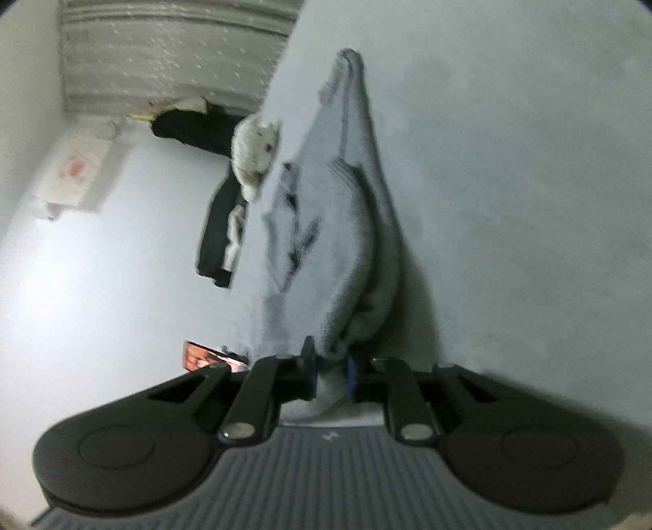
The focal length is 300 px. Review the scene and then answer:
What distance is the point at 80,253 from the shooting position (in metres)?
1.639

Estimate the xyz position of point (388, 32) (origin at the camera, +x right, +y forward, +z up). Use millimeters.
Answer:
(60, 226, 235)

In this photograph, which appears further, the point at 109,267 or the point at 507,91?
the point at 109,267

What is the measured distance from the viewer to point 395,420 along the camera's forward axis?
0.061 meters

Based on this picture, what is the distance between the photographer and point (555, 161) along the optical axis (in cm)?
8.4

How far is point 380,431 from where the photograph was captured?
0.058m

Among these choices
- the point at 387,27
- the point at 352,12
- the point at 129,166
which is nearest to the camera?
the point at 387,27

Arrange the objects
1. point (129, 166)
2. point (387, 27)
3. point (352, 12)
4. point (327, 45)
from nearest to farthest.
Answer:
point (387, 27) < point (352, 12) < point (327, 45) < point (129, 166)

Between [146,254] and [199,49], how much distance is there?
1630 millimetres

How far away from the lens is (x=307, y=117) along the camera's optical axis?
18.76 inches

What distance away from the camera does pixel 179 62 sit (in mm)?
1758

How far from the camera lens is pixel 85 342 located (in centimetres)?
151.3

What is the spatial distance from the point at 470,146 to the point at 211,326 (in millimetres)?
2048

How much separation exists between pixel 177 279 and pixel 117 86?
1.844 meters

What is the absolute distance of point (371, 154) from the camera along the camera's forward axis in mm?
219

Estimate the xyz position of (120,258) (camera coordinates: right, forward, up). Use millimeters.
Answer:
(-1497, 1782, 74)

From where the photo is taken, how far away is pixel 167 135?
2113 mm

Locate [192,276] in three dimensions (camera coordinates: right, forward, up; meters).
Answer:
(-0.959, 1.974, -0.057)

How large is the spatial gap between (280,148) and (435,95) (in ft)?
1.900

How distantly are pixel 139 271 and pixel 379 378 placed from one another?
7.216ft

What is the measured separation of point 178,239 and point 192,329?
2.180 ft

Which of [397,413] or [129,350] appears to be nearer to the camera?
[397,413]

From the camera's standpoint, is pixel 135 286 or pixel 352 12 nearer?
pixel 352 12
